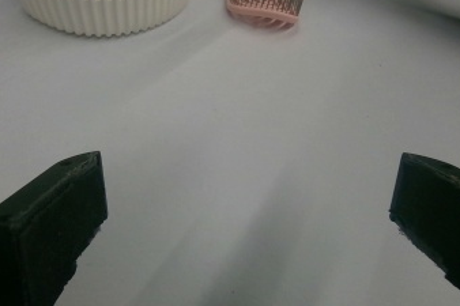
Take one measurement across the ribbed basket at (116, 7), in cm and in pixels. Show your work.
Real size ≈ 12.1 cm
Edge pixels: (23, 8), (183, 8)
Size in pixels = 183 - 23 = 160 px
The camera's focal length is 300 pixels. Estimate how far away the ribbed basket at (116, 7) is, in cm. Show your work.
Depth = focal length · real size / size in pixels = 300 · 12.1 / 160 = 22.7 cm
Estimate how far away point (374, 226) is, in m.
0.165
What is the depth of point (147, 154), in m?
0.170
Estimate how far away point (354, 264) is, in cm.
14.9
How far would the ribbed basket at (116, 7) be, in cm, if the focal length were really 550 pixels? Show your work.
Depth = focal length · real size / size in pixels = 550 · 12.1 / 160 = 41.6 cm
